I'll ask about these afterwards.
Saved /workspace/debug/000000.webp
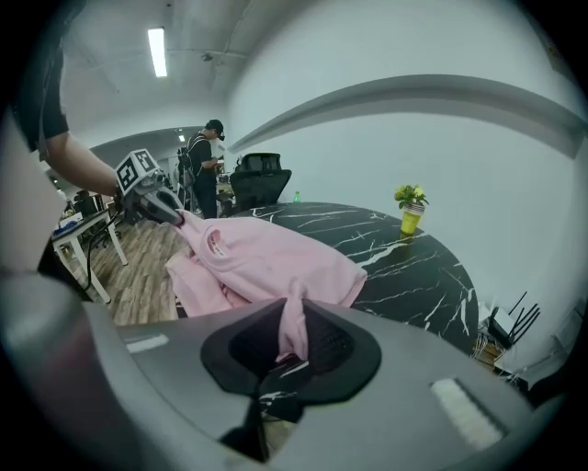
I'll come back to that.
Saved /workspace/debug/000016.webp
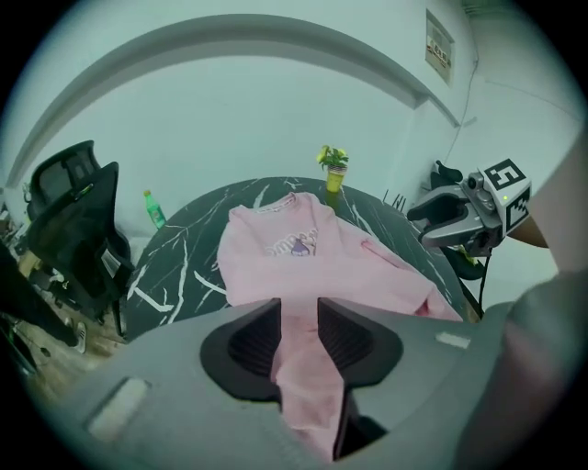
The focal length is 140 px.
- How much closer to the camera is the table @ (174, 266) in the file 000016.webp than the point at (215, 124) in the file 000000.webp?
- 100.5 cm
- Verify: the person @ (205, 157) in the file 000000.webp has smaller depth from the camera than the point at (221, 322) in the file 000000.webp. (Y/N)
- N
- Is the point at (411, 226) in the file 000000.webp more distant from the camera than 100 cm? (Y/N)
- N
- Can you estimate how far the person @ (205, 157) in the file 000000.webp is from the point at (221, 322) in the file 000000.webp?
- 176.9 cm
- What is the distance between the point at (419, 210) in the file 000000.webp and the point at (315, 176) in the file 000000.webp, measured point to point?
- 102.9 cm
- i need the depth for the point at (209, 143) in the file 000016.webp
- 60.5 cm
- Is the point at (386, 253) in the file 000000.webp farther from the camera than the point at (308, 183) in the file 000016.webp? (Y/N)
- N
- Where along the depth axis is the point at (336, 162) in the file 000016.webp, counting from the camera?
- 44.4 cm
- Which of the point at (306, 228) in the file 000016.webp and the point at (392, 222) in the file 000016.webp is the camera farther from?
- The point at (392, 222) in the file 000016.webp
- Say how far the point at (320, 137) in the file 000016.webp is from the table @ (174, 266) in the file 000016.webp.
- 91.2 cm
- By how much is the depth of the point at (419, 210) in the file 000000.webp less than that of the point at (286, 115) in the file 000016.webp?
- 24.8 cm
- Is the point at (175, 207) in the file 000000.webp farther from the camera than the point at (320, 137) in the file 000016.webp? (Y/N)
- N
